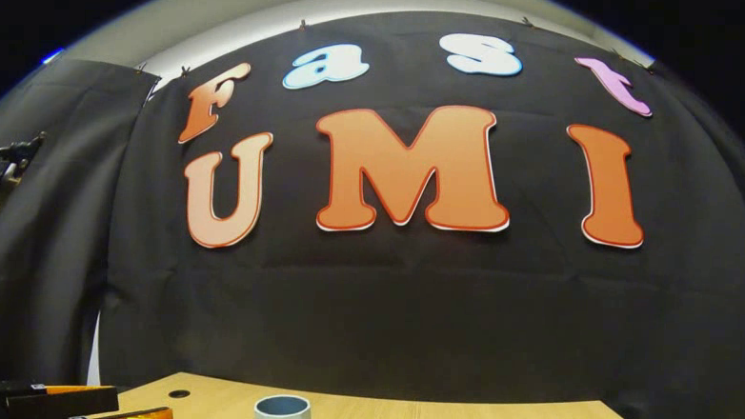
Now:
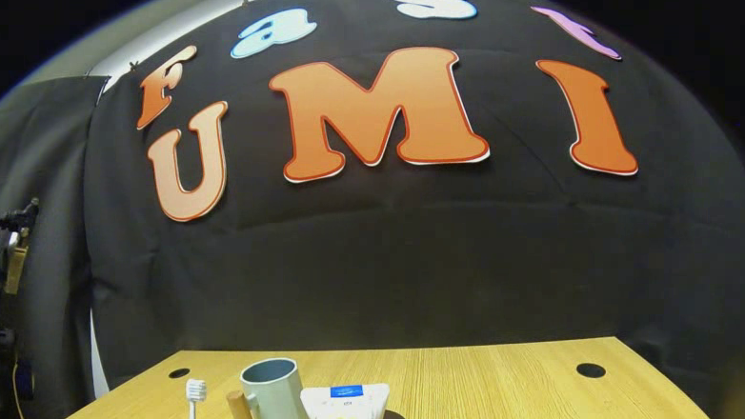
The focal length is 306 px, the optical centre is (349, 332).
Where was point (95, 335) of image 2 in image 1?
[98, 341]
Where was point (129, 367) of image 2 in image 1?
[126, 378]
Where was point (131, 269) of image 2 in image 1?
[147, 284]
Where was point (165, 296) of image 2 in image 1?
[175, 317]
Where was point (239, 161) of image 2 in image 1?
[275, 198]
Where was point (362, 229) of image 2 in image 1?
[381, 284]
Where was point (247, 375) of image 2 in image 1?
[261, 407]
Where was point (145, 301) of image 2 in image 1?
[154, 317]
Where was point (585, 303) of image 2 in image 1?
[576, 367]
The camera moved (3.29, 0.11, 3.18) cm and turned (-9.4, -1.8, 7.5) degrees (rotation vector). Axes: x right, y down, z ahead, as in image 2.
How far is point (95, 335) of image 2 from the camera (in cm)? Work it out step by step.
In image 1: (98, 341)
Lens distortion: too large to triangulate
Depth: about 68.5 cm
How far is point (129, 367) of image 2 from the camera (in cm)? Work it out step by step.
In image 1: (126, 378)
Lens distortion: too large to triangulate
Depth: about 71.0 cm
